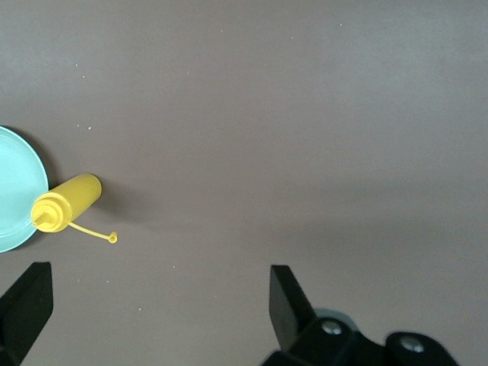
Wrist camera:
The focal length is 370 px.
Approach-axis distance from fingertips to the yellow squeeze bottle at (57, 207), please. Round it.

0.25 m

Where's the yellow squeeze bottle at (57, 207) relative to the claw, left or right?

Left

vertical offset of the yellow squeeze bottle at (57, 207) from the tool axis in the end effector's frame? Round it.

Down by 0.05 m

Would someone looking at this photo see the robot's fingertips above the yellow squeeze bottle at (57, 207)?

No

